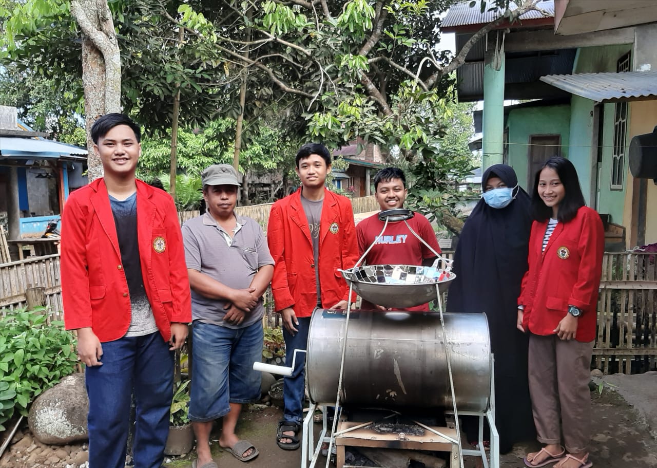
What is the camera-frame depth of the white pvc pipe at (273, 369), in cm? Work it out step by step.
Edge pixels: (252, 366), (292, 372)
Physical size parallel to the image plane ≈ 23.9 cm
Apparent size = √((292 − 252)² + (372 − 366)²) = 40 px
Focal length ≈ 480 px
Distance = focal length × physical size ÷ apparent size = 480 × 23.9 ÷ 40 = 286.8 cm
